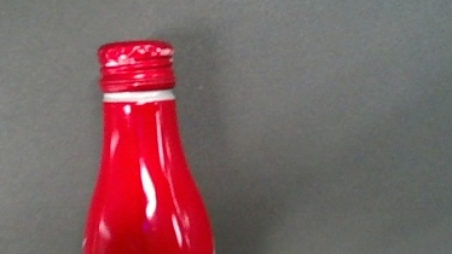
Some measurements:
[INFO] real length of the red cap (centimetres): 2.4
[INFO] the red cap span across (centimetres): 1.7
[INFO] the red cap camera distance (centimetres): 15.7
